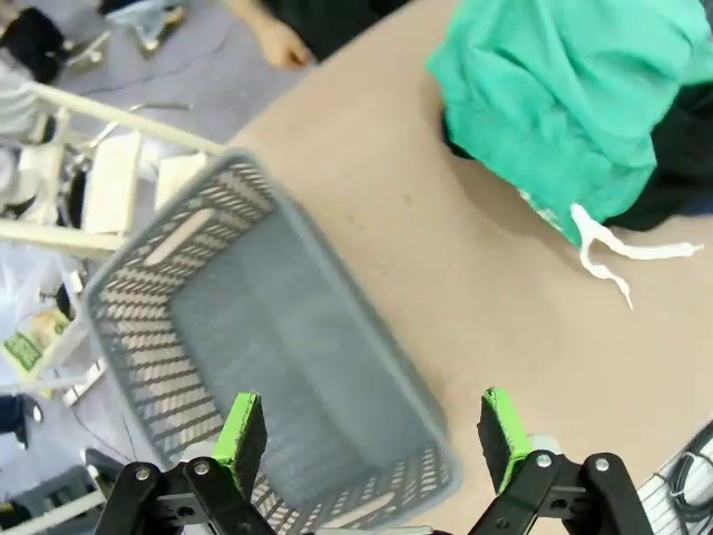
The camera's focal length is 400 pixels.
| the drawstring at (588, 231) z distance from camera | 296 mm. |
| the surface at (593, 184) depth (from camera) | 270 mm. |
| measured depth of the surface at (81, 156) | 1548 mm. |
| the surface at (108, 169) distance from the drawstring at (588, 231) | 1257 mm. |
| 3D dist the surface at (597, 274) to the bottoms at (567, 107) | 172 mm. |
| further back: the bottoms at (567, 107) or the surface at (365, 301) | The surface at (365, 301). |
| depth of the surface at (244, 190) | 350 mm. |
| camera-to-surface at (108, 169) distance | 1055 mm. |
